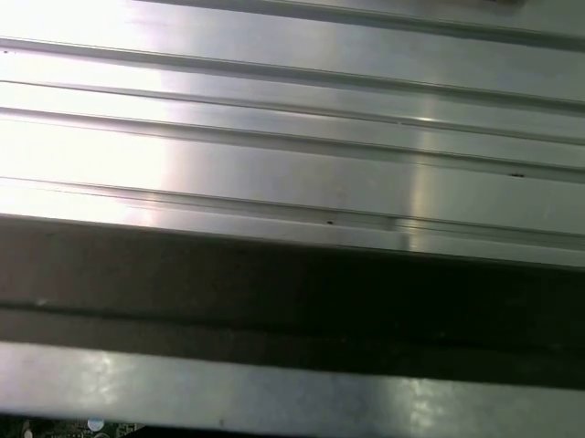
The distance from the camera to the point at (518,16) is 21.4 cm.
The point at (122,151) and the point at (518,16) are 24.6 cm apart.
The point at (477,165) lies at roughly 21.5 cm from the camera.
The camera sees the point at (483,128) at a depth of 21.2 cm.
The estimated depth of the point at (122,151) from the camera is 20.8 cm.
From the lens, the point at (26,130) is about 20.5 cm away.
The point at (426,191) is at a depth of 21.3 cm.
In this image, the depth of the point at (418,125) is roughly 21.3 cm.
